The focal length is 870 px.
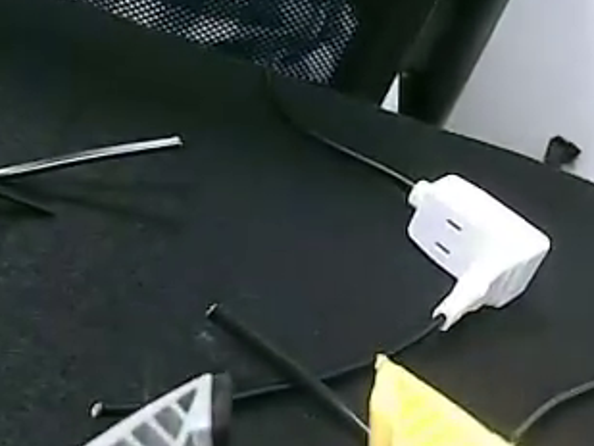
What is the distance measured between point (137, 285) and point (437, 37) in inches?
56.19

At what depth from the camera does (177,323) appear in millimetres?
262

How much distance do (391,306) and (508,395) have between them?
49mm

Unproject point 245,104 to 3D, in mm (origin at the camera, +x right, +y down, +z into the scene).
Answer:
(-23, -51, 379)

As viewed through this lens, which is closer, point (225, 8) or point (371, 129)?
point (371, 129)

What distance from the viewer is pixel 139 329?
25.4cm

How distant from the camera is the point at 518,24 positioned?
162.9cm

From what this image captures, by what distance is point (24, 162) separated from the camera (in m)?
0.297

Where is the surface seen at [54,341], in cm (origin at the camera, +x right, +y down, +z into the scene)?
(-6.7, 3.3, 24.0)

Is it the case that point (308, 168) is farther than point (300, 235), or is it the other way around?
point (308, 168)

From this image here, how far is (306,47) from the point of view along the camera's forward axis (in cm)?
51.4

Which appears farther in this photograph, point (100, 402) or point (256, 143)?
point (256, 143)

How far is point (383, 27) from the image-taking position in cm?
51.1

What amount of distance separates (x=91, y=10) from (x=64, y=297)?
7.40 inches

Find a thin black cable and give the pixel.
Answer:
(254,343)

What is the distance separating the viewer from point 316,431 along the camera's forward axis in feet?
0.812

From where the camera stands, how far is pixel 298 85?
0.411m

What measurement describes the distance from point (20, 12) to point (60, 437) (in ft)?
0.730
